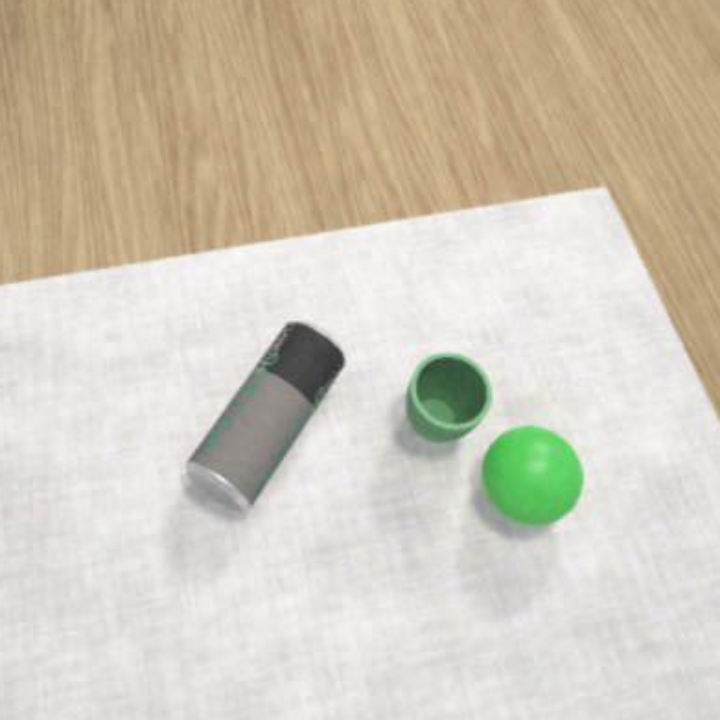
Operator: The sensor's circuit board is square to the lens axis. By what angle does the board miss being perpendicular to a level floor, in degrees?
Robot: 65
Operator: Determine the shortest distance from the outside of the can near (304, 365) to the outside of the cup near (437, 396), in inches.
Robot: 2
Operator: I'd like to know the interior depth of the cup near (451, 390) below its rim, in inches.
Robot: 2
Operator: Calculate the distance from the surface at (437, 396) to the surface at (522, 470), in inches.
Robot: 4
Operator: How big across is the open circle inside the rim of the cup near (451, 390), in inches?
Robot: 2
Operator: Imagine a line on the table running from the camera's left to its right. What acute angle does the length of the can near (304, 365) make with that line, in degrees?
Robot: 60
